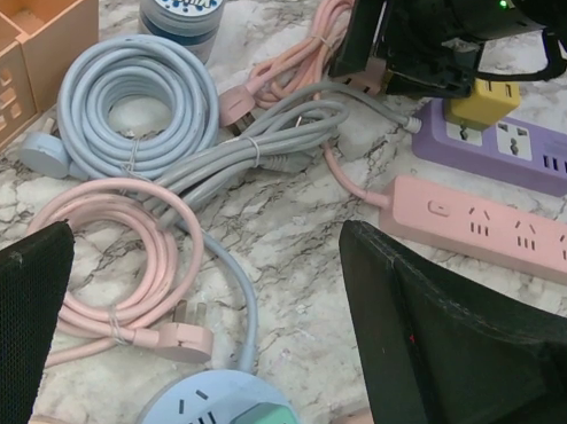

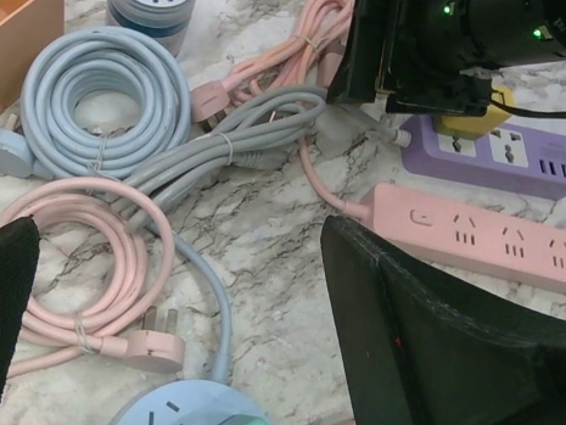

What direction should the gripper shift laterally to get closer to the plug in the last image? left
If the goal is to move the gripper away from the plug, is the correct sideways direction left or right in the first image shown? right
